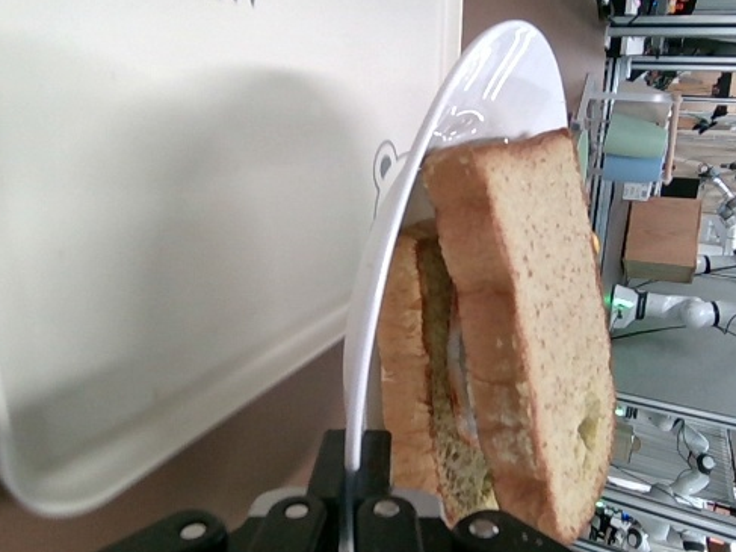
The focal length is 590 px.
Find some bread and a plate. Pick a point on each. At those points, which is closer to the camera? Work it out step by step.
Bread: at (510, 201), depth ≈ 20.4 cm
Plate: at (502, 91), depth ≈ 23.1 cm
Compare the depths: 20.4 < 23.1
Closer: bread
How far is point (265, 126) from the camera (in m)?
0.28
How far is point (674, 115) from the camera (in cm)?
108.2
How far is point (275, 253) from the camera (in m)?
0.30
